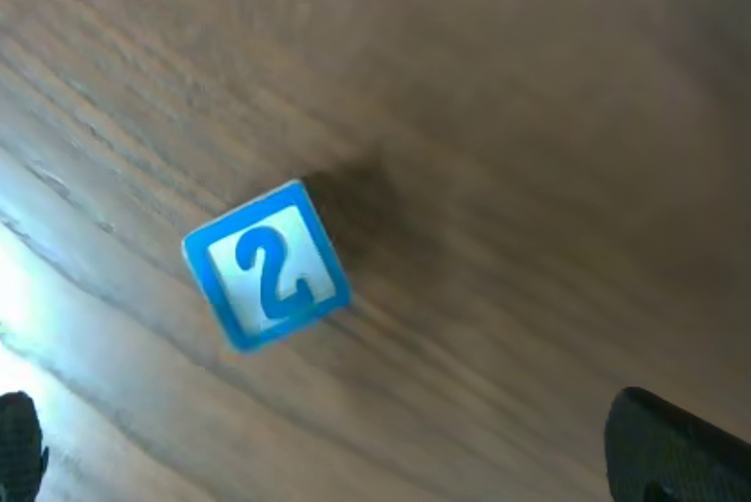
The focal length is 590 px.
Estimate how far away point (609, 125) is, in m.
0.159
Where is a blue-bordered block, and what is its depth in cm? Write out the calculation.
Pixel: (259, 254)
Edge pixels: (237, 209), (298, 330)
Size in pixels = √((298 − 237)² + (330 − 209)²) = 136 px
Actual size ≈ 3.0 cm
Depth = focal length × actual size ÷ size in pixels = 590 × 3.0 ÷ 136 = 13.0 cm
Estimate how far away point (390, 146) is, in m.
0.158
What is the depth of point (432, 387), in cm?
16.5
